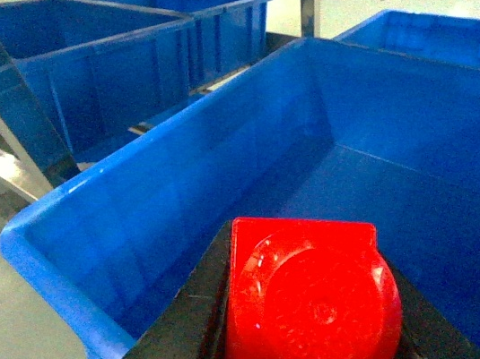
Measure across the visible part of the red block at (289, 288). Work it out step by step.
True size ≈ 3.2 cm
Endpoints: (228, 288), (397, 288)
Apparent size = 397 - 228 = 169 px
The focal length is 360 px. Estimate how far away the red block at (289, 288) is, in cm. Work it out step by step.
Distance from the camera = focal length × true size / apparent size = 360 × 3.2 / 169 = 6.8 cm
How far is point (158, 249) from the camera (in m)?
0.351
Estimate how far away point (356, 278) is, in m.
0.065
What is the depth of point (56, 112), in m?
0.530
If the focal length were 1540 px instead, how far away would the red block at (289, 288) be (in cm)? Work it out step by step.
Distance from the camera = focal length × true size / apparent size = 1540 × 3.2 / 169 = 29.2 cm
